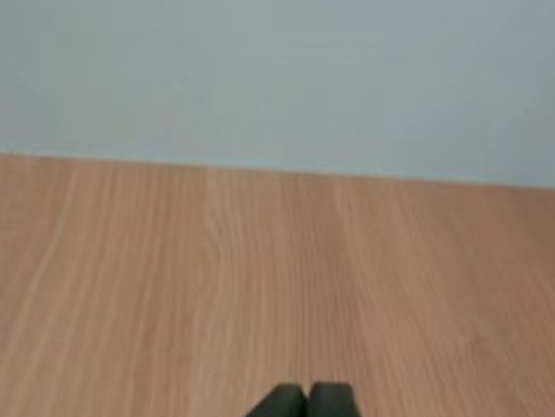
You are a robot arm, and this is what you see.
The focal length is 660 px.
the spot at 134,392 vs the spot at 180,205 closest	the spot at 134,392
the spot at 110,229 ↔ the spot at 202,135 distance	0.093 metres
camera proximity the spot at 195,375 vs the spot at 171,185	the spot at 195,375
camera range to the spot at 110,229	0.387 metres
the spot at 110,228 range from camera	0.389 metres
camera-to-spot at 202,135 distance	0.444 metres
